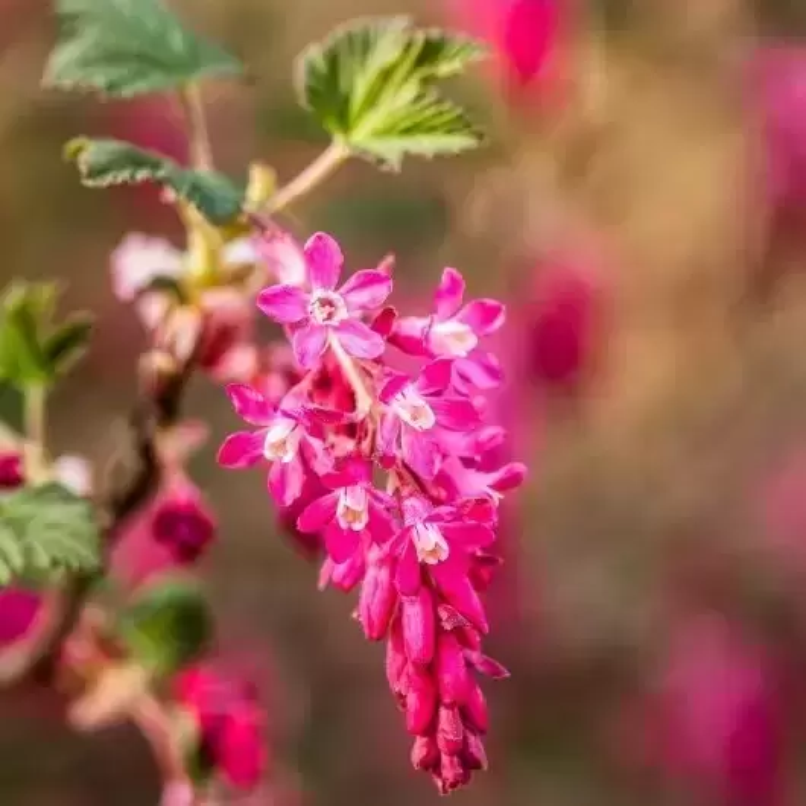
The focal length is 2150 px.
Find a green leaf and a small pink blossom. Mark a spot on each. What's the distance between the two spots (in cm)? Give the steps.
Green leaf: at (388, 88), depth ≈ 24.3 cm
Small pink blossom: at (327, 304), depth ≈ 21.1 cm
Difference across the image ≈ 2.7 cm
Depth difference = 24.3 - 21.1 = 3.2 cm
Straight-line distance = sqrt(difference across the image^2 + depth difference^2) = sqrt(2.7^2 + 3.2^2) = 4.2 cm
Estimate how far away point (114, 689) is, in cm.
30.2
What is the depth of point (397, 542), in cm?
20.3
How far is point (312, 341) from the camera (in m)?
0.210
